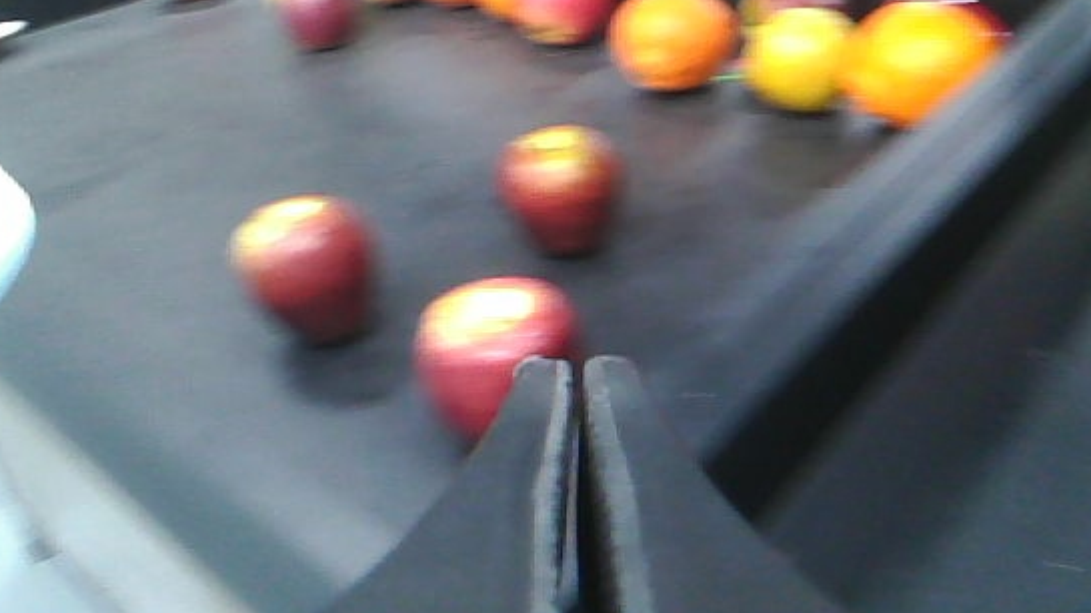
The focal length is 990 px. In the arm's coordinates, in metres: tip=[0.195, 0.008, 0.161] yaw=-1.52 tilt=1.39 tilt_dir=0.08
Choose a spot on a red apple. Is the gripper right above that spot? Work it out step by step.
Red apple: pixel (487, 325)
Going straight down, the gripper lands: below the picture
Offset right in the picture ≈ -0.058 m
Offset up in the picture ≈ 0.273 m
Picture right, in the arm's axes = (cos(yaw), sin(yaw)) = (cos(-1.52), sin(-1.52)) = (0.051, -0.999)
Picture up, in the arm's axes = (-sin(yaw), cos(yaw)) = (0.999, 0.051)
Move = offset right × picture right + offset up × picture up = -0.058 × (0.051, -0.999) + 0.273 × (0.999, 0.051) = (0.270, 0.072) m
Target = tip + move = (0.195, 0.008) + (0.270, 0.072) = (0.465, 0.080) m
Distance to move = √(0.270² + 0.072²) = 0.279 m
Lined up (within 0.02 m)? 0.279 ≥ 0.02, so no
